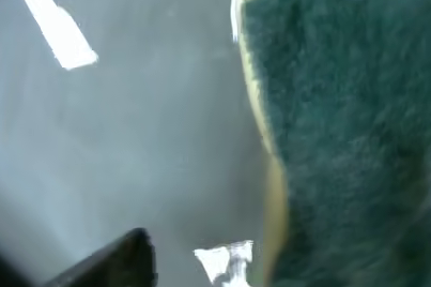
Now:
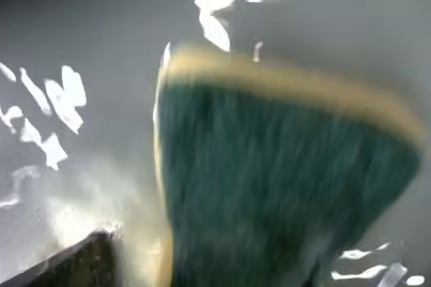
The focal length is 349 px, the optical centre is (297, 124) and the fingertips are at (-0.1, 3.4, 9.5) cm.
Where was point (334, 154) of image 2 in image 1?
out of view
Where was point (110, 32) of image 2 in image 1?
out of view
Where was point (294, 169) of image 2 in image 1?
[405, 68]
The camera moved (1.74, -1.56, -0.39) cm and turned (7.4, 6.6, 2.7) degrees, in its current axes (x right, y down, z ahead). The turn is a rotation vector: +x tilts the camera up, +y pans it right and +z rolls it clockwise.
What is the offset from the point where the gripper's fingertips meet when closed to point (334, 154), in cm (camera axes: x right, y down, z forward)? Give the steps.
Same point in image 1: out of view, so can't triangulate
Depth ≈ 8.8 cm
Right of the camera = (x - centre x) · depth / focal length = (334 - 297) · 8.8 / 349 = 0.9 cm
Down from the camera = (y - centre y) · depth / focal length = (154 - 124) · 8.8 / 349 = 0.8 cm
Offset = (right, down, depth) - fingertips = (0.9, 0.8, 8.8) - (-0.1, 3.4, 9.5) = (1.0, -2.6, -0.7) cm
Between the fingers? no
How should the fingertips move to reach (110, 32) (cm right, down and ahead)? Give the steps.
Same point in image 1: out of view, so can't triangulate
Depth ≈ 8.2 cm
Right of the camera = (x - centre x) · depth / focal length = (110 - 297) · 8.2 / 349 = -4.4 cm
Down from the camera = (y - centre y) · depth / focal length = (32 - 124) · 8.2 / 349 = -2.2 cm
Offset = (right, down, depth) - fingertips = (-4.4, -2.2, 8.2) - (-0.1, 3.4, 9.5) = (-4.3, -5.6, -1.3) cm
Between the fingers? no
